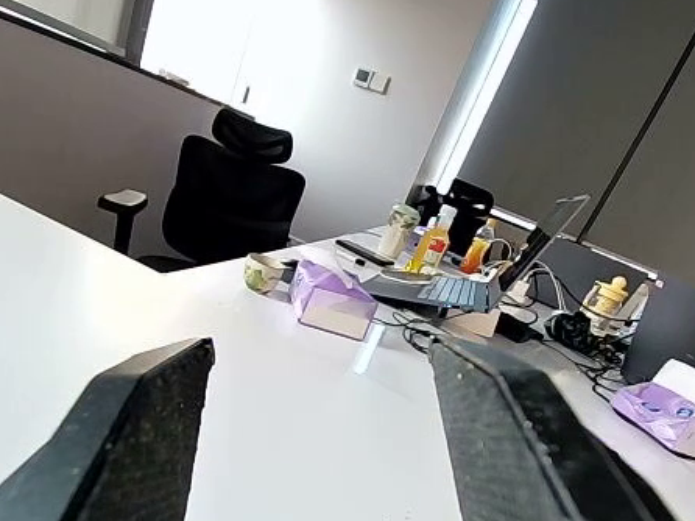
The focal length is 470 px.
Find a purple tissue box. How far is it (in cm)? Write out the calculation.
Pixel: (329, 304)
Opposite edges: (322, 328), (341, 275)
Size in pixels = sqrt((341 - 322)^2 + (328 - 275)^2) = 56 px
Real size ≈ 7.3 cm
Depth = focal length * real size / size in pixels = 470 * 7.3 / 56 = 61.3 cm
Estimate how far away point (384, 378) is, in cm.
54.9
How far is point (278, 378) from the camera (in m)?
0.451
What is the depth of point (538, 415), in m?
0.064
